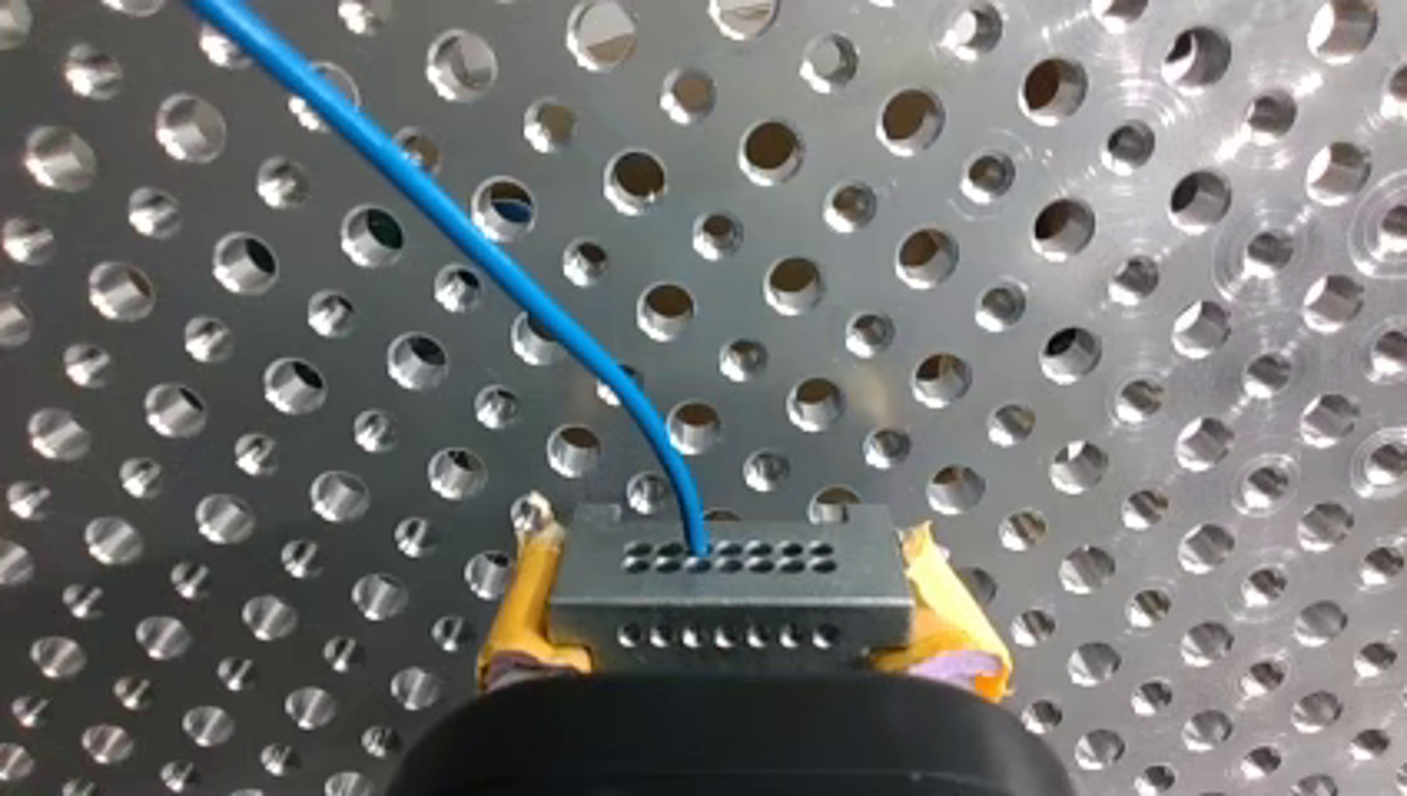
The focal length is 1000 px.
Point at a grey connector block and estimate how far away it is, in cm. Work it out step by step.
Position in the image: (794, 601)
Endpoints: (555, 588), (907, 588)
Size in pixels = 907 - 555 = 352 px
Real size ≈ 3.9 cm
Distance from the camera = focal length × real size / size in pixels = 1000 × 3.9 / 352 = 11.1 cm
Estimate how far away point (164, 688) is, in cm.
18.2
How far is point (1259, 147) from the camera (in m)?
0.145
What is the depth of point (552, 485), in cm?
16.6
